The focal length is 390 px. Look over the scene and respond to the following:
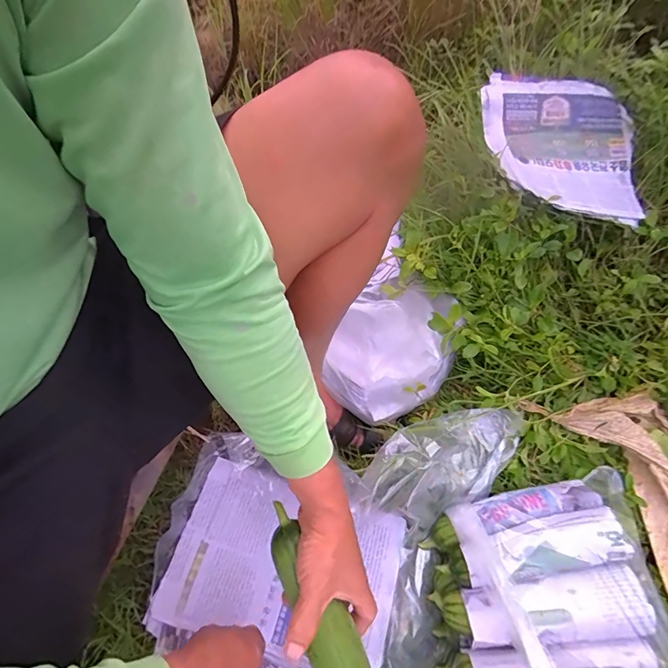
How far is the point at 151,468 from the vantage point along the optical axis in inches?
19.17

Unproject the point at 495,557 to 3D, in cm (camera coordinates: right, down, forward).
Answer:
(19.3, 26.7, 46.8)

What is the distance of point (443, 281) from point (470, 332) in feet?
0.306

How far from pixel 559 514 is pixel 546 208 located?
0.470 m

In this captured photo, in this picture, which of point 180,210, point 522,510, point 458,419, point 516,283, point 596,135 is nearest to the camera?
point 180,210

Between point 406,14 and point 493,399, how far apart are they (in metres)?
1.021

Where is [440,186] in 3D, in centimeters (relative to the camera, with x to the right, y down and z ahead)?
(17.6, -24.4, 64.8)

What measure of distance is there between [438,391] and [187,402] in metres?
0.457

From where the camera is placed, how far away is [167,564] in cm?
51.2

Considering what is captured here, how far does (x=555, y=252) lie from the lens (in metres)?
0.689

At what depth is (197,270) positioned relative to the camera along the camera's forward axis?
0.270 meters

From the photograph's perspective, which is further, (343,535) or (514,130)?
(514,130)

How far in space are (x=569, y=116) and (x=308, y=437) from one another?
31.29 inches

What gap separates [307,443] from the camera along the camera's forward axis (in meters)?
0.360

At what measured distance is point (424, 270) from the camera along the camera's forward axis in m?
0.615

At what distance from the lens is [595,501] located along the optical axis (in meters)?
0.530

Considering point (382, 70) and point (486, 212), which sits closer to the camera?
point (382, 70)

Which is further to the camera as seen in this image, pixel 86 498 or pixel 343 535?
pixel 343 535

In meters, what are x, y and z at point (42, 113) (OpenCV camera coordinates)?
(-0.142, -0.108, 0.191)

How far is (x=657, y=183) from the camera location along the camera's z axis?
0.715 meters

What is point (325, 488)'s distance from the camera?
0.375 meters

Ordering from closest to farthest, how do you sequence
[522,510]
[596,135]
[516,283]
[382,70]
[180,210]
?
[180,210], [382,70], [522,510], [516,283], [596,135]

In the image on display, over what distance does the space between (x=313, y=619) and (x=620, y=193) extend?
84.0 centimetres
